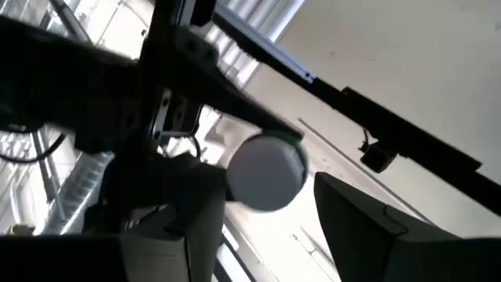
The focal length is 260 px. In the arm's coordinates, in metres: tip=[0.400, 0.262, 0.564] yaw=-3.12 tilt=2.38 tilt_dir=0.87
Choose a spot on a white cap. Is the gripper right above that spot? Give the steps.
White cap: pixel (267, 171)
Where the gripper would land: (253, 181)
Offset right in the image ≈ 0.006 m
Offset up in the image ≈ -0.003 m
Image right, in the arm's axes = (cos(yaw), sin(yaw)) = (cos(-3.12), sin(-3.12)) = (-1.000, -0.022)
Image up, in the arm's axes = (-sin(yaw), cos(yaw)) = (0.022, -1.000)
Move = offset right × image right + offset up × image up = 0.006 × (-1.000, -0.022) + (-0.003) × (0.022, -1.000) = (-0.006, 0.003) m
Target = tip + move = (0.400, 0.262) + (-0.006, 0.003) = (0.394, 0.265) m
Length of the move = √((-0.006)² + 0.003²) = 0.007 m
Lined up (within 0.02 m)? 0.007 < 0.02, so yes
